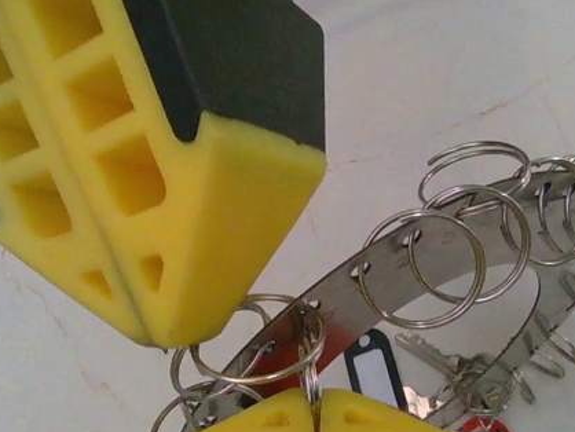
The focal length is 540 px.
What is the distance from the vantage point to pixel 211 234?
7.9cm

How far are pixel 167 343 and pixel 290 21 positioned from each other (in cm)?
6.1

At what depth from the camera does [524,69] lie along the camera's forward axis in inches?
10.60

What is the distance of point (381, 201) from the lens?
0.908 feet

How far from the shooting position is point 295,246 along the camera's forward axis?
0.290 metres

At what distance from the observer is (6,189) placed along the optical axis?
0.088 meters

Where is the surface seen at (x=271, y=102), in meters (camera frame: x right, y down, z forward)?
(-0.002, -0.018, 0.085)

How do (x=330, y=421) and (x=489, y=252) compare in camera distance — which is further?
(x=489, y=252)

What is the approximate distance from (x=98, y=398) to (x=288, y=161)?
0.893 ft

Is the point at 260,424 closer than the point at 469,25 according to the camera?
Yes

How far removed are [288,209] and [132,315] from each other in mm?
30

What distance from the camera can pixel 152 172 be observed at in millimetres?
86

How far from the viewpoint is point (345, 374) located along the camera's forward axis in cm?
24.8

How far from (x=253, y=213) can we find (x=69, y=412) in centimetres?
28.3

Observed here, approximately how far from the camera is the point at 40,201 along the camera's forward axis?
0.298 feet

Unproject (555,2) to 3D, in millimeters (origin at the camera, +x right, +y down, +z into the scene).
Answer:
(141, -113, 277)

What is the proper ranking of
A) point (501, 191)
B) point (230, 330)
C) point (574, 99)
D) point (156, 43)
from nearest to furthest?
point (156, 43) → point (501, 191) → point (574, 99) → point (230, 330)

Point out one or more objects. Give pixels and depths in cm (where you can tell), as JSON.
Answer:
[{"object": "black-framed label tag", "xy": [370, 370], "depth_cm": 23.6}, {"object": "keyring", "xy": [475, 248]}]
